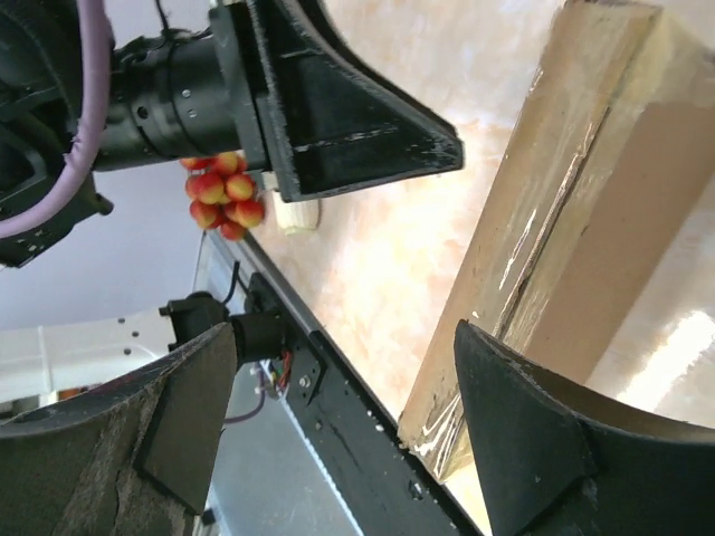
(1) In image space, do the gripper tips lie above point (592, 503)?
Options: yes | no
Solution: yes
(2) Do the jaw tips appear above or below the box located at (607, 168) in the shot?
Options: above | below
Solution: below
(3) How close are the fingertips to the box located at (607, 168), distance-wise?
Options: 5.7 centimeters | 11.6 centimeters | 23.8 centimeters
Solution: 11.6 centimeters
